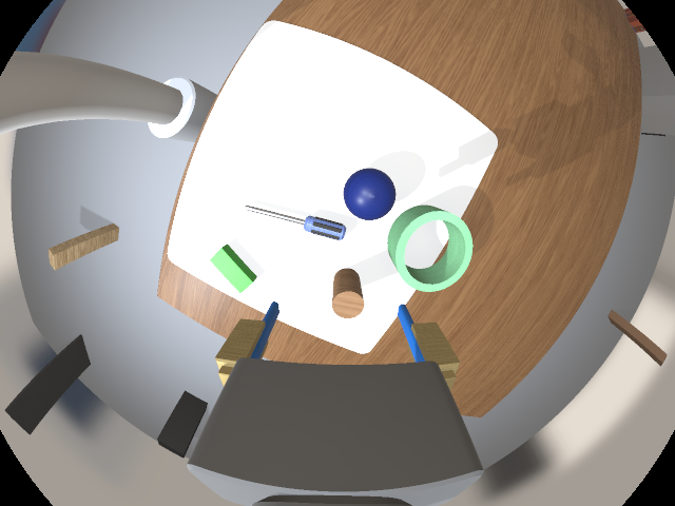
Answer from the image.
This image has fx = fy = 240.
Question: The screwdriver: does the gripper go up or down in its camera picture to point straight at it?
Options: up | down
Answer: up

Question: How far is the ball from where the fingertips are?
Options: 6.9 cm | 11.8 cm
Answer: 11.8 cm

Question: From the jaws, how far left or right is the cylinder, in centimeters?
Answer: right by 0.9 cm

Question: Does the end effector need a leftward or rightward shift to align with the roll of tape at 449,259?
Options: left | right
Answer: right

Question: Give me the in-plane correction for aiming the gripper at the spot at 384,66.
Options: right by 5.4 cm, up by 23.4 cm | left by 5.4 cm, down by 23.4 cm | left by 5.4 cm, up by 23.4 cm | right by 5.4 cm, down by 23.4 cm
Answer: right by 5.4 cm, up by 23.4 cm

